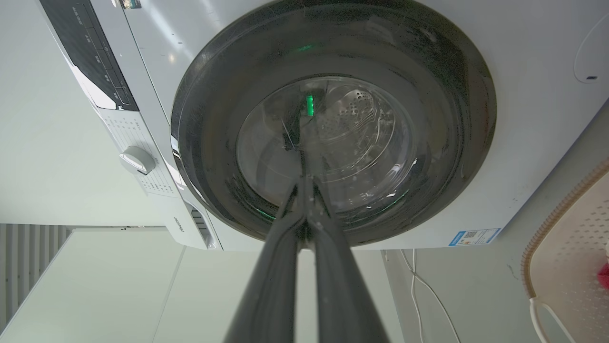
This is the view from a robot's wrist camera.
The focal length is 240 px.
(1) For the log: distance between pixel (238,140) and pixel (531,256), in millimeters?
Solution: Approximately 542 millimeters
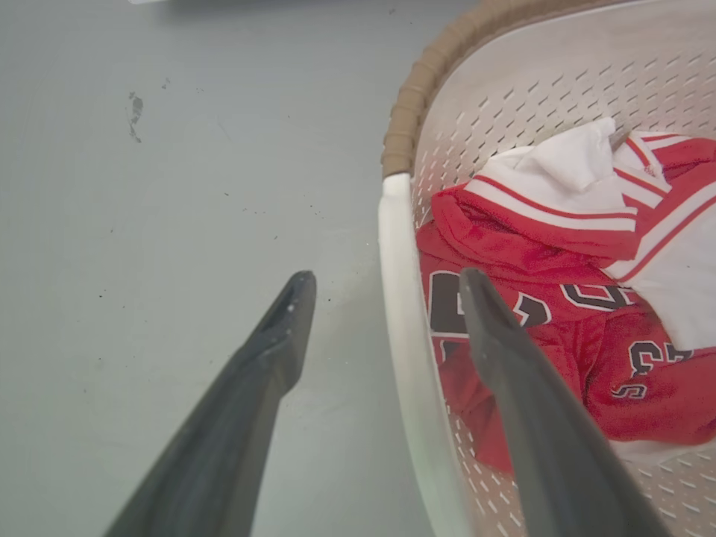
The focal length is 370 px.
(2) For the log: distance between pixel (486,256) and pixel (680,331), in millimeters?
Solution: Approximately 127 millimeters
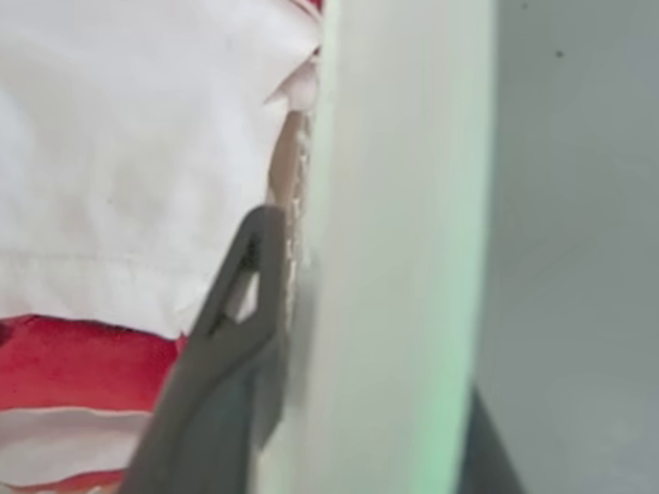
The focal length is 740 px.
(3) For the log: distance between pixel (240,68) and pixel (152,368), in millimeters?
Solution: Approximately 89 millimeters
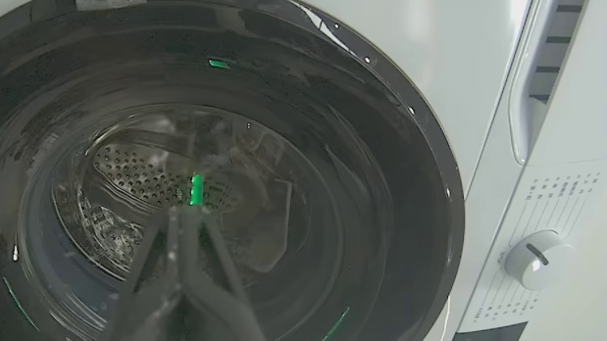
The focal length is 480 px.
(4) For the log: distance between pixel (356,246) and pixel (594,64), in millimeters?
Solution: Approximately 245 millimeters
